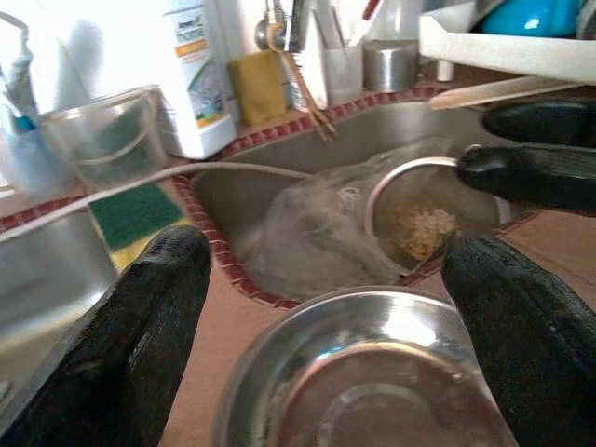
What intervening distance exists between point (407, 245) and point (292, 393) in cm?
35.9

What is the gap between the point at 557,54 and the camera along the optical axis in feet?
1.343

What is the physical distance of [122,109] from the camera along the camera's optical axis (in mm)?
391

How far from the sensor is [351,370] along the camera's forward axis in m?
0.201

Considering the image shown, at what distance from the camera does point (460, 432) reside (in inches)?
6.65

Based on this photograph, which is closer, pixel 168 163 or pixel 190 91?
pixel 190 91

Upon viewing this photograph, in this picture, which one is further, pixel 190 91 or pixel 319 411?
pixel 190 91

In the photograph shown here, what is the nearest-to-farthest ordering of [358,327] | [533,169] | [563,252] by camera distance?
[533,169] < [358,327] < [563,252]

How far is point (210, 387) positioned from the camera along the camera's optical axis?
20.7 centimetres

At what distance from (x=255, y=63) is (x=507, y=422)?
0.518 meters

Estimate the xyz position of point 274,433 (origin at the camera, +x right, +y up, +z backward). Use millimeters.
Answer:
(-13, -99, -174)

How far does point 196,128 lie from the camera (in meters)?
0.443

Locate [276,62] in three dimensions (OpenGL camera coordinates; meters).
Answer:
(-0.035, 0.221, -0.526)

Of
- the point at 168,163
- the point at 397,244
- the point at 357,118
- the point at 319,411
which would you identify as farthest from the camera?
the point at 357,118

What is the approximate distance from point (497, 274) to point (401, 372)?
135mm

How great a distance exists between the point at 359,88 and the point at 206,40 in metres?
0.250

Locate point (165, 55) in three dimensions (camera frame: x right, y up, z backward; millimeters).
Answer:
(-145, 176, -399)

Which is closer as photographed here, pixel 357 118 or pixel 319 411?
pixel 319 411

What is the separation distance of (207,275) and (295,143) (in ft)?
1.467

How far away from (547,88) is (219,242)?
0.421 m

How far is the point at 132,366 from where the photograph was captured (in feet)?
0.202

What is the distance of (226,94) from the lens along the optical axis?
53.8 centimetres

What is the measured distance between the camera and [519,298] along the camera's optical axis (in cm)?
7.2
